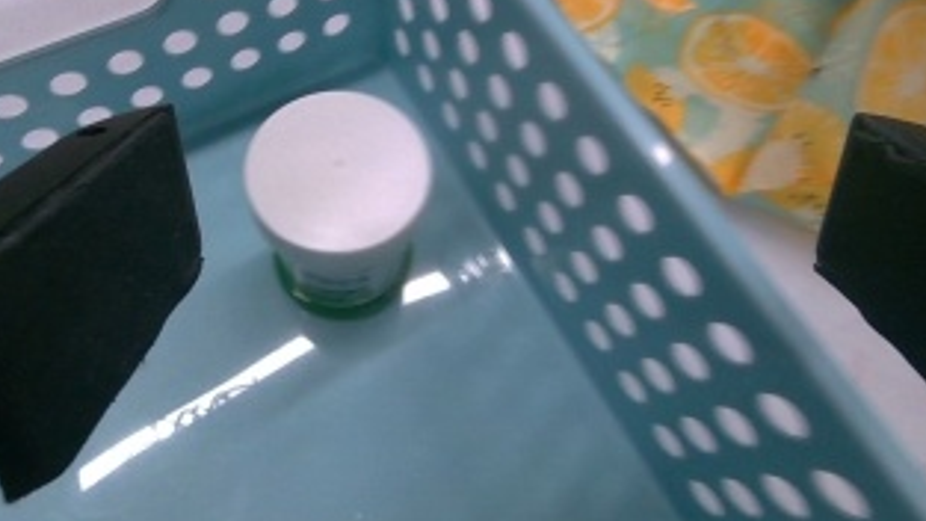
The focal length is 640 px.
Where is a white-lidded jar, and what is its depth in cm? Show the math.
Pixel: (338, 193)
Endpoints: (265, 234), (431, 155)
Size in the image = √((431 - 265)² + (234 - 155)²) = 184 px
Real size ≈ 3.9 cm
Distance from the camera = focal length × real size / size in the image = 640 × 3.9 / 184 = 13.6 cm
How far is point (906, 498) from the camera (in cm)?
9.8
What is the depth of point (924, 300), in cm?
6.8
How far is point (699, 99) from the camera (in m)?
0.223
